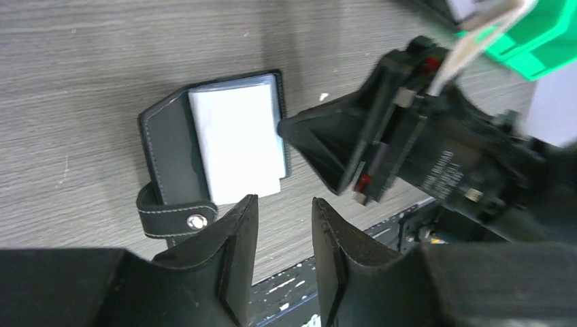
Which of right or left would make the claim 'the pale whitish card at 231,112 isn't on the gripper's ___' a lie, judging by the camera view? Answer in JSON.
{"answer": "left"}

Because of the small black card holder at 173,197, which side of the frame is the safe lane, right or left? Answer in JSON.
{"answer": "right"}

